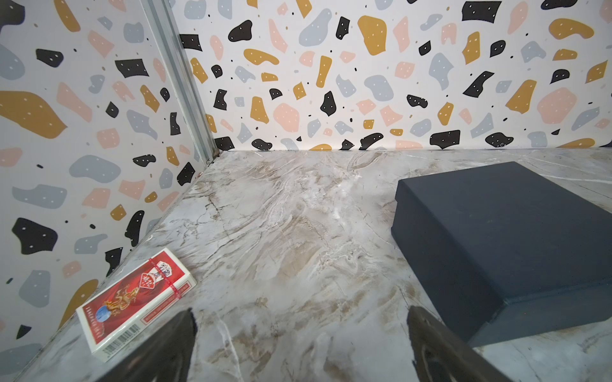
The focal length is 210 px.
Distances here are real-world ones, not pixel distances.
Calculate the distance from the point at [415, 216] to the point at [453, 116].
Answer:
335mm
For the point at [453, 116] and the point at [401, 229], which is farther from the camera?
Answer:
the point at [453, 116]
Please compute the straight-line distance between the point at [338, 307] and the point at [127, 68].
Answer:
449mm
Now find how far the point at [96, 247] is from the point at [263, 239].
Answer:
239mm
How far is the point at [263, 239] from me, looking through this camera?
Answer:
281mm
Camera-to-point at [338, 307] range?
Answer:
207mm
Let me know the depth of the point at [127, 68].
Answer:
340mm
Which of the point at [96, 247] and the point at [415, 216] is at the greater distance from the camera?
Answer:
the point at [96, 247]
